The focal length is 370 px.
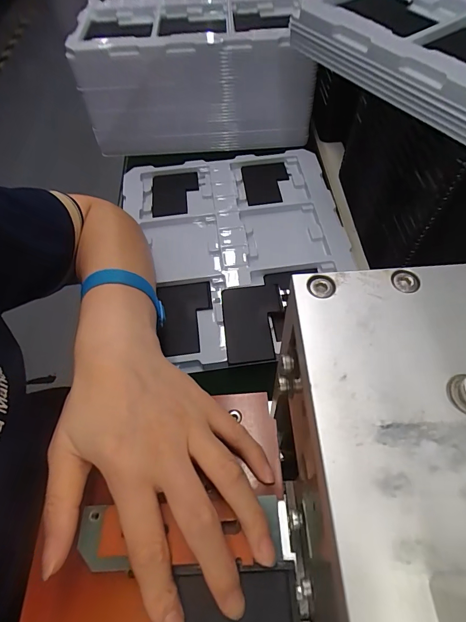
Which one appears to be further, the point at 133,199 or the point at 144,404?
the point at 133,199

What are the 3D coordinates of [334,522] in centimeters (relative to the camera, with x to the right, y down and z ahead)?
(2.5, 5.2, 9.2)

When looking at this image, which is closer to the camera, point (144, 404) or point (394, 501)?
point (394, 501)

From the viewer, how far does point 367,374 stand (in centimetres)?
11.0

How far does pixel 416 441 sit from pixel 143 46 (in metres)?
0.544

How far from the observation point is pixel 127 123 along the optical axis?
0.548 metres

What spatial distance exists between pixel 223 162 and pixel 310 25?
0.235 meters

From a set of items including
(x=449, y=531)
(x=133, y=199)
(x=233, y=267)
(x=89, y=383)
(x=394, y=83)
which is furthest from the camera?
(x=133, y=199)

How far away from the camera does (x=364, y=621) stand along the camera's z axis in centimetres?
8.3

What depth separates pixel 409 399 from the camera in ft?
0.345

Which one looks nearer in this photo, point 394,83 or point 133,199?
point 394,83

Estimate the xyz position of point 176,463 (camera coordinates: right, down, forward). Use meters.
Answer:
(-0.029, 0.079, 0.195)

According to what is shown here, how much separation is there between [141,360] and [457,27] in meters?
0.375

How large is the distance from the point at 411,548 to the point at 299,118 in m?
0.567

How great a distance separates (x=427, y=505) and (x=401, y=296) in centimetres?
6.2

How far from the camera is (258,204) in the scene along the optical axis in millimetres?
469

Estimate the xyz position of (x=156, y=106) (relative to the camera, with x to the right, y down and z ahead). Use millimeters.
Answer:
(-113, -303, 531)

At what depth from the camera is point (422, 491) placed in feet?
0.309

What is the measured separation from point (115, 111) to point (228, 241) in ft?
0.930

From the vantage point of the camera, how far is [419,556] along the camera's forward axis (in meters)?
0.088

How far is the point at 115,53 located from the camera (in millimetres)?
456

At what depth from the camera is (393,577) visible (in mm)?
86

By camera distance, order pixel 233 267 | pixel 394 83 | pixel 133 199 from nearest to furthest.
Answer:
pixel 394 83, pixel 233 267, pixel 133 199
